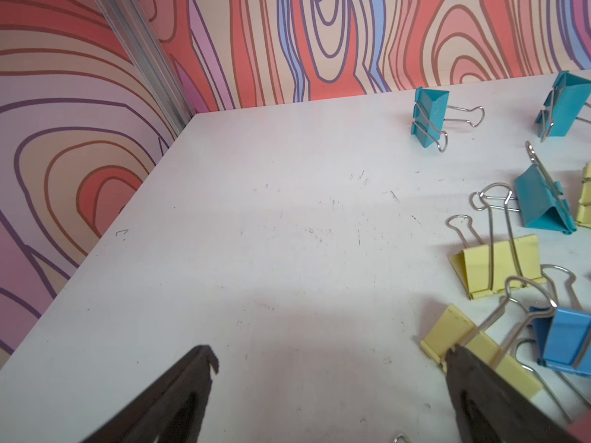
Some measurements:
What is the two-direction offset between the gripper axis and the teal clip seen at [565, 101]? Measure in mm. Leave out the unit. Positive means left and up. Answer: (-228, 75)
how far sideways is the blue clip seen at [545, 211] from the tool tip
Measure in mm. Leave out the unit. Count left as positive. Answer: -172
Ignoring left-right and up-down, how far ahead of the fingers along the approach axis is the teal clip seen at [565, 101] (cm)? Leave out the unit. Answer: 19.7
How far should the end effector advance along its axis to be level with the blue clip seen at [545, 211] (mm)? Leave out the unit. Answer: 115
